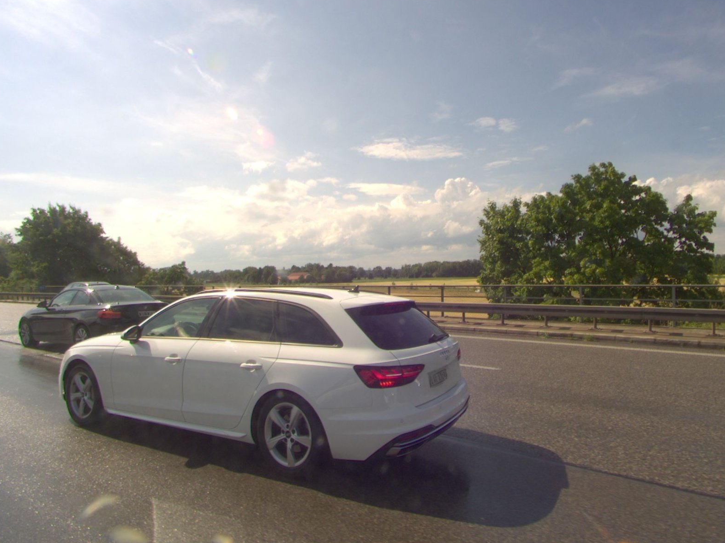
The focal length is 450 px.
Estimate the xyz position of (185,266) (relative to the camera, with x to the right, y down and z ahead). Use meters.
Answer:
(-18.01, -0.47, 47.46)

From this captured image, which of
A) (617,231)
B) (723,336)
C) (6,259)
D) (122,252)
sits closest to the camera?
(723,336)

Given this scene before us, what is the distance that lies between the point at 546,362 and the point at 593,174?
45.3 feet

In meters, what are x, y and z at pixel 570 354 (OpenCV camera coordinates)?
(4.22, 1.61, 8.94)

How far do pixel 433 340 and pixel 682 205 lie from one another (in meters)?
20.9

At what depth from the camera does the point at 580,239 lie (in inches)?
725

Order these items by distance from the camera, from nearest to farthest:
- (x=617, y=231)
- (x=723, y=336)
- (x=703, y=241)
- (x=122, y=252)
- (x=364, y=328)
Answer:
(x=364, y=328) → (x=723, y=336) → (x=617, y=231) → (x=703, y=241) → (x=122, y=252)

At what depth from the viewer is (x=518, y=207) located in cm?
2129

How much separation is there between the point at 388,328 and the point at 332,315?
1.48 feet

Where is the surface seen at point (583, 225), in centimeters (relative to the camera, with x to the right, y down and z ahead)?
(892, -180, 1783)

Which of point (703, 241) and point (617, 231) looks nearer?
point (617, 231)

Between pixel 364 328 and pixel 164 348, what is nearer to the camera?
pixel 364 328

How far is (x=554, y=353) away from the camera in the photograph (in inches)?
357

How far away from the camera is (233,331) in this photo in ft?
13.7

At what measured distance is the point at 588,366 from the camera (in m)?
7.62

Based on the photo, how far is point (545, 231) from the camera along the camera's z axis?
60.6 ft

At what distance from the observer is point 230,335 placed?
4.05 meters

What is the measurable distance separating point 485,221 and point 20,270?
52.7m

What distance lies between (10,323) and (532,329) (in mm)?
18468

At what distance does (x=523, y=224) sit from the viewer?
63.3 feet

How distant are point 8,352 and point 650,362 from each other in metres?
13.3

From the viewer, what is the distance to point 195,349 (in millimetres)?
4050

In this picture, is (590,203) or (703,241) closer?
(590,203)
